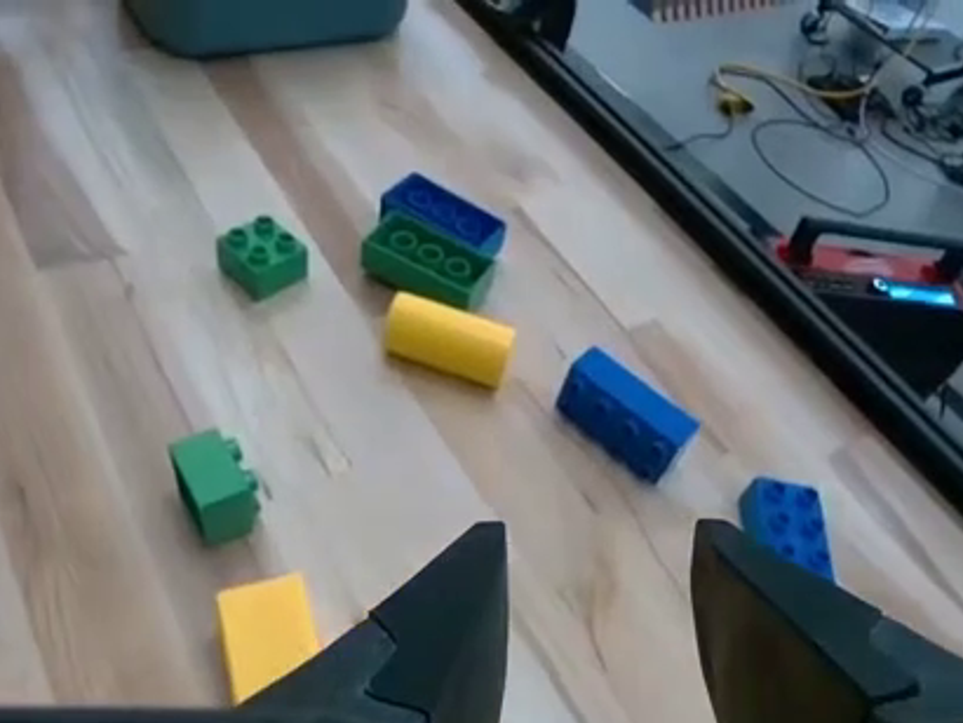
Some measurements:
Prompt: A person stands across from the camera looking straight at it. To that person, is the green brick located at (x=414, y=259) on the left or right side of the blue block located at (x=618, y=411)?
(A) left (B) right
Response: B

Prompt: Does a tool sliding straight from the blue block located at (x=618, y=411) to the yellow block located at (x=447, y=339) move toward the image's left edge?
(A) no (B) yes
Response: B

